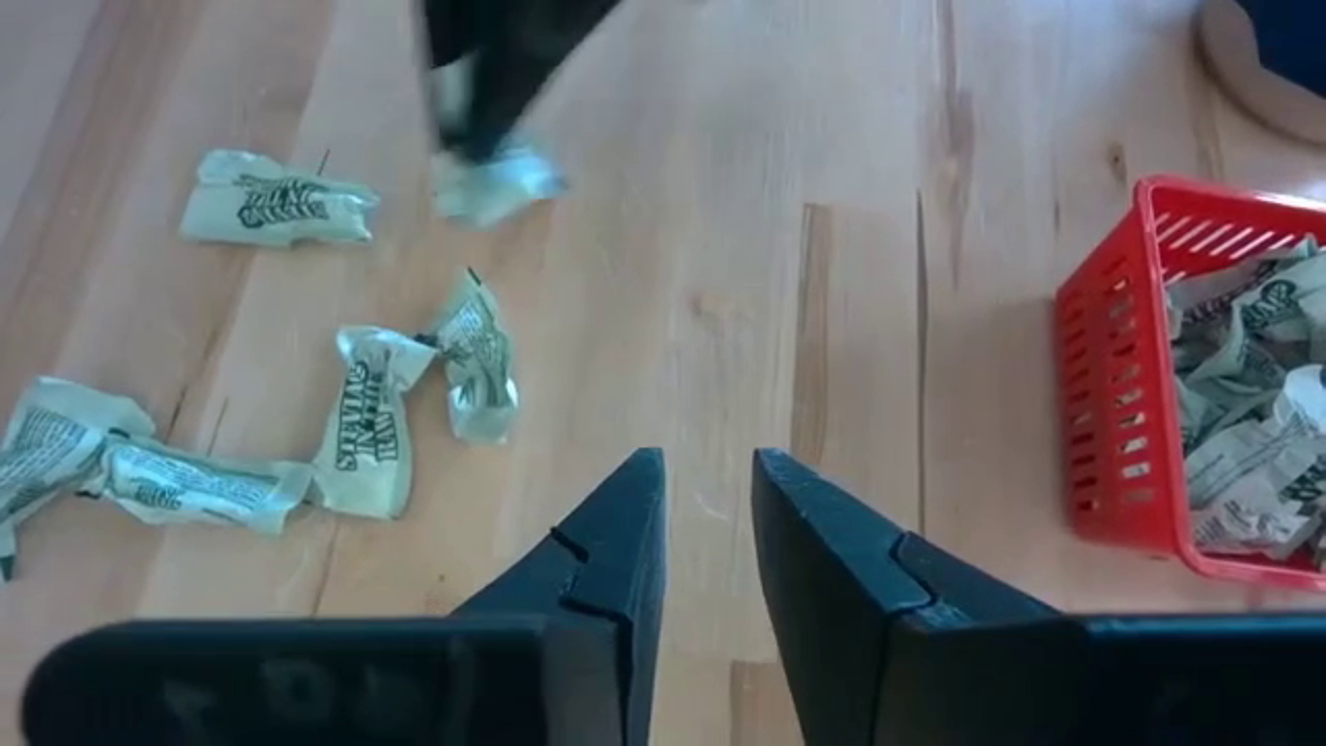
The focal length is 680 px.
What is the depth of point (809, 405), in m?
0.221
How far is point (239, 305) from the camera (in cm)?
20.6
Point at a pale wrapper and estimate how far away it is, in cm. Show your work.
Pixel: (365, 458)
Edge pixels: (354, 514), (389, 331)
Apparent size = sqrt((389 - 354)^2 + (514 - 331)^2) = 186 px
Physical size ≈ 5.4 cm
Distance from the camera = focal length * physical size / apparent size = 680 * 5.4 / 186 = 19.7 cm
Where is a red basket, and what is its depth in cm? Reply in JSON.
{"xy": [1194, 228], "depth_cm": 20.8}
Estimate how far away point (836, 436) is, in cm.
21.9
